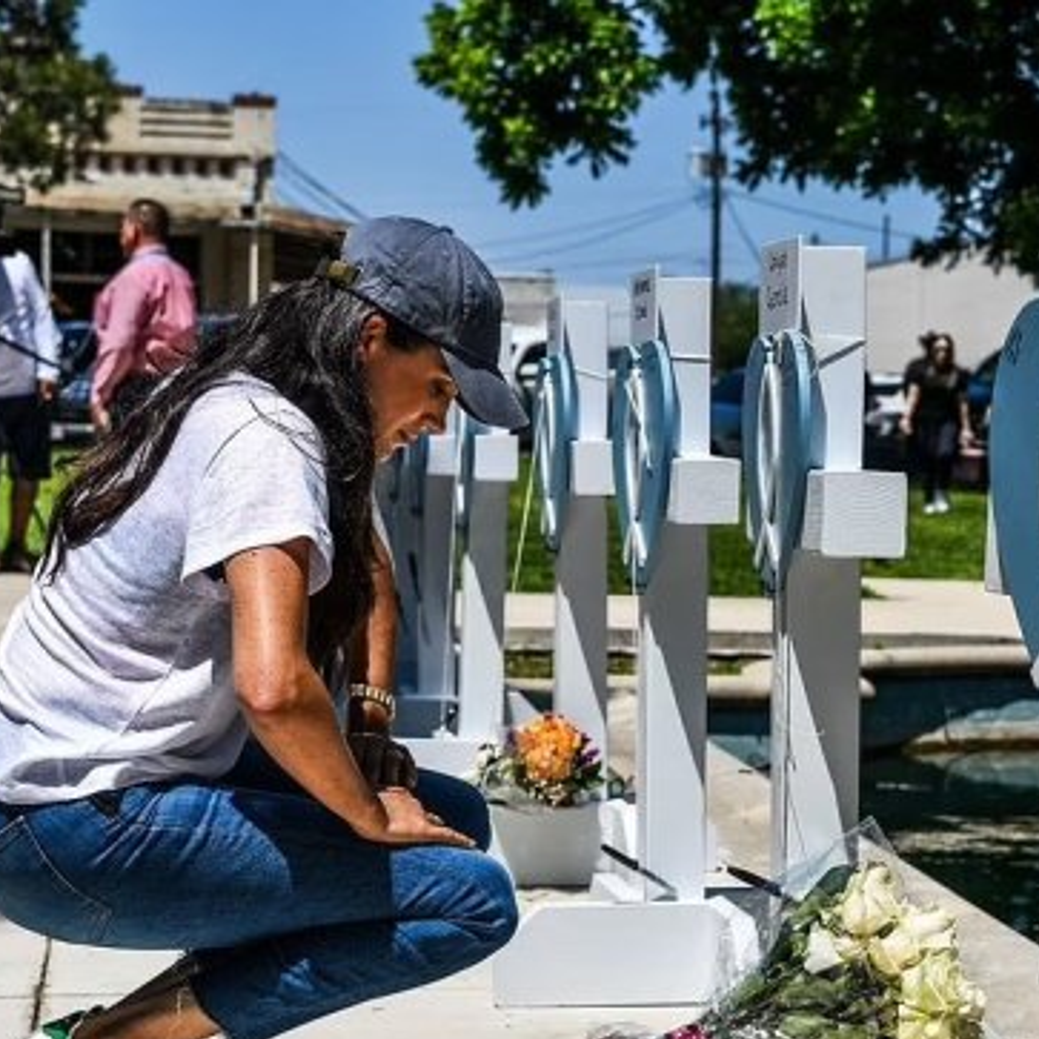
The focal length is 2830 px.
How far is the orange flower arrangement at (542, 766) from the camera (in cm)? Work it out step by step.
Edges: (479, 762), (603, 761)
Physical size ≈ 28.7 cm
Apparent size = √((603 - 479)² + (762 - 761)²) = 124 px
Depth = focal length × physical size / apparent size = 2830 × 28.7 / 124 = 655.0 cm
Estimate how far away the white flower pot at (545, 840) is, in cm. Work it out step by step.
Edges: (494, 842), (601, 842)
Physical size ≈ 25.2 cm
Apparent size = 601 - 494 = 107 px
Depth = focal length × physical size / apparent size = 2830 × 25.2 / 107 = 666.5 cm
